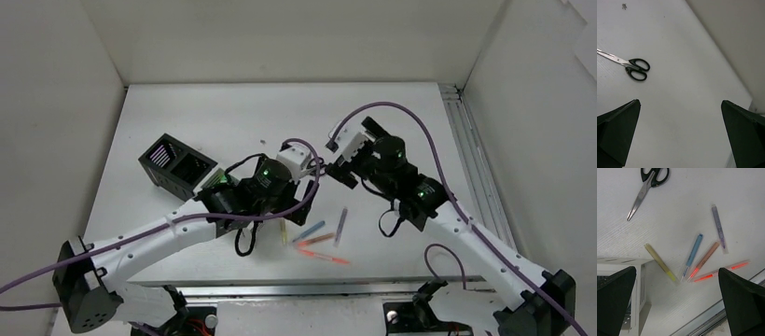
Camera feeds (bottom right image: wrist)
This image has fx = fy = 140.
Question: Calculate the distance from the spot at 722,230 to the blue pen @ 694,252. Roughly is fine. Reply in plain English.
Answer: Best guess: 9 cm.

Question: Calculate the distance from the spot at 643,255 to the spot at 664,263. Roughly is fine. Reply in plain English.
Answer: Best guess: 5 cm.

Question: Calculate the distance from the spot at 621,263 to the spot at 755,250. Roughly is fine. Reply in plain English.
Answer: Best guess: 30 cm.

